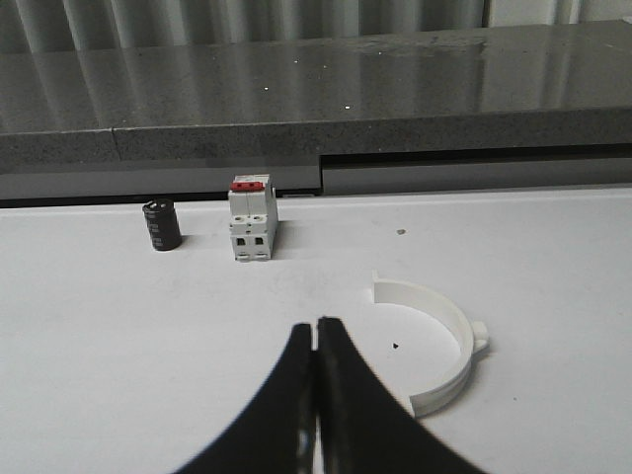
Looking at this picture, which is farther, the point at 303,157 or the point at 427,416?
the point at 303,157

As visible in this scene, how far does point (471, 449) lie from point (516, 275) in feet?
0.621

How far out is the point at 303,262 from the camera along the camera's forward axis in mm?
465

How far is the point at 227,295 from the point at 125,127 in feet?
0.801

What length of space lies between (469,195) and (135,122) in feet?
1.281

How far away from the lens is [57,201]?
62.1 centimetres

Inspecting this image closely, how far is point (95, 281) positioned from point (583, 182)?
1.765ft

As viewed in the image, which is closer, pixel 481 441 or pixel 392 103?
pixel 481 441

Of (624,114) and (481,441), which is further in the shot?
(624,114)

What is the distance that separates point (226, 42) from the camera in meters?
1.030

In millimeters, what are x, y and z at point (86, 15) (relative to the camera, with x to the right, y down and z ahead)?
(-472, -439, 1024)

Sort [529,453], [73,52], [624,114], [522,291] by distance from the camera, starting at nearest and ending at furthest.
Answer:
[529,453], [522,291], [624,114], [73,52]

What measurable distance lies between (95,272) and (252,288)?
16.4cm

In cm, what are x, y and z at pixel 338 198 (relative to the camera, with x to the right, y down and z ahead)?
(3.0, -3.2, 57.8)

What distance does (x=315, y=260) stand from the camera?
0.468m

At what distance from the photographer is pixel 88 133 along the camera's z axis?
54.2 cm

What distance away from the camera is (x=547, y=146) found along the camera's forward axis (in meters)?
0.556

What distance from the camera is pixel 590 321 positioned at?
0.371 metres

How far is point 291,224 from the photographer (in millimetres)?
530

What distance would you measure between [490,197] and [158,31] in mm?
814

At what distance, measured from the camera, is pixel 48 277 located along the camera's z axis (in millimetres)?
472

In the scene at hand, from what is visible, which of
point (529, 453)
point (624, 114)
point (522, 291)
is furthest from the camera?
point (624, 114)

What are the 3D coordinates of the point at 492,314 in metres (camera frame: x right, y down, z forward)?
(0.141, 0.070, 0.385)
